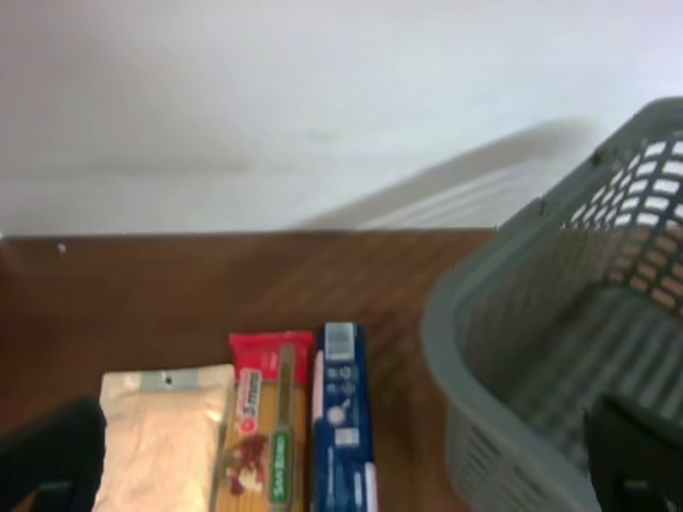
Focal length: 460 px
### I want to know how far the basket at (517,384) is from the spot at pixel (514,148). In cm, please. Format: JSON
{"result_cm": 31.2}

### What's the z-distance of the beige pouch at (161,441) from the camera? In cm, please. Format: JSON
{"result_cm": 50.2}

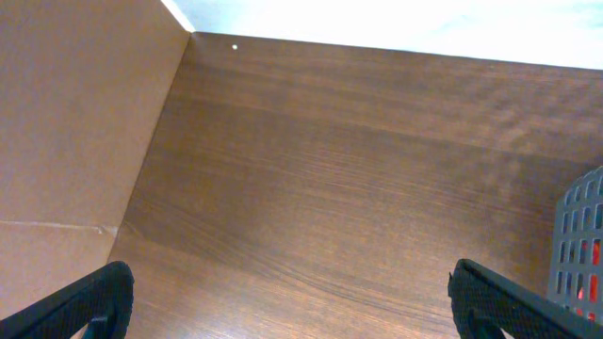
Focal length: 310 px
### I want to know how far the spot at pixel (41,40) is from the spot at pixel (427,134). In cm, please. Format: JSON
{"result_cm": 55.2}

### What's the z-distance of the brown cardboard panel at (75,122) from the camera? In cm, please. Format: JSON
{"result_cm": 44.8}

